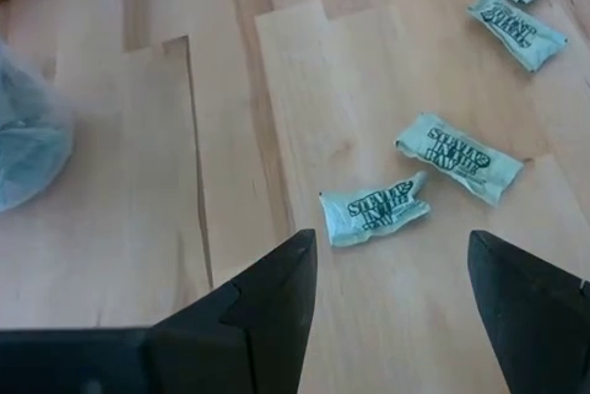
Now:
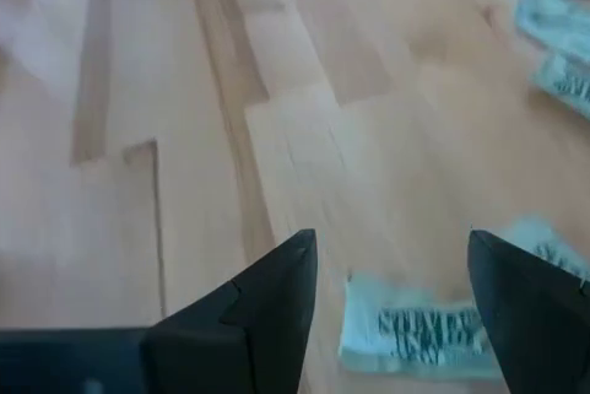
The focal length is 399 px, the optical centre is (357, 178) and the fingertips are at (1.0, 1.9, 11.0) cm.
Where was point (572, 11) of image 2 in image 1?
out of view
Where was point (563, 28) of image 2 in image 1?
out of view
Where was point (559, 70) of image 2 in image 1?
[490, 3]
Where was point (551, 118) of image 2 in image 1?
[479, 41]
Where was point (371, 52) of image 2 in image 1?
out of view
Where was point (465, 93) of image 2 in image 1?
[421, 17]
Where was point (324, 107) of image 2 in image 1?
[316, 20]
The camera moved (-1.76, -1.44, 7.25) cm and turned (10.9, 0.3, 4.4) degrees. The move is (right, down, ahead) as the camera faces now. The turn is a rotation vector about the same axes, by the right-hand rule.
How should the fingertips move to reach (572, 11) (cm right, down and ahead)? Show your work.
Match in image 1: out of view, so can't triangulate
Depth ≈ 18.6 cm
Right of the camera = (x - centre x) × depth / focal length = (572 - 357) × 18.6 / 399 = 10.0 cm
Down from the camera = (y - centre y) × depth / focal length = (11 - 178) × 18.6 / 399 = -7.8 cm
From the fingertips = (right, down, depth) - fingertips = (10.0, -7.8, 18.6) - (1.0, 1.9, 11.0) = (9.0, -9.7, 7.6) cm
If I closed now, would that point be between the fingertips? no
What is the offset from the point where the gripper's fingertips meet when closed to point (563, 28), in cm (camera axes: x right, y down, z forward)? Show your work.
Match in image 1: out of view, so can't triangulate
Depth ≈ 18.5 cm
Right of the camera ≈ 9.7 cm
Down from the camera ≈ -7.0 cm
From the fingertips = (right, down, depth) - fingertips = (9.7, -7.0, 18.5) - (1.0, 1.9, 11.0) = (8.7, -8.9, 7.5) cm
If I closed now, would that point be between the fingertips? no
